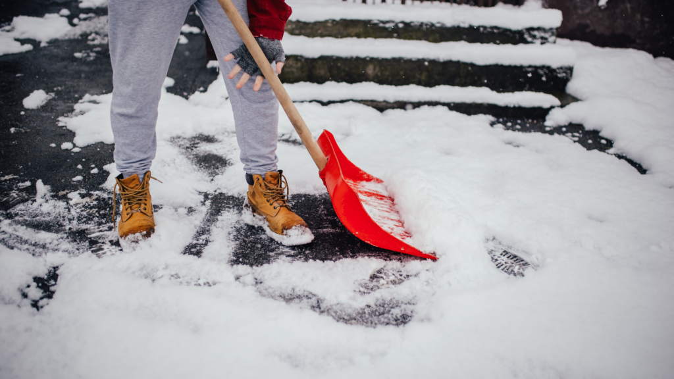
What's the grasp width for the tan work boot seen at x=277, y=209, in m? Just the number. 0.116
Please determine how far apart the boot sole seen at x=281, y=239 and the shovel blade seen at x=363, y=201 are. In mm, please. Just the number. 261
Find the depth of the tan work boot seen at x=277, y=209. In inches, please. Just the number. 48.4
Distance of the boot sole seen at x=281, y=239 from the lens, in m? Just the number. 1.199
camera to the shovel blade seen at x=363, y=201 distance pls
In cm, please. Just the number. 122.8
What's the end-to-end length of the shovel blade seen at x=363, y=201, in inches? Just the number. 18.0
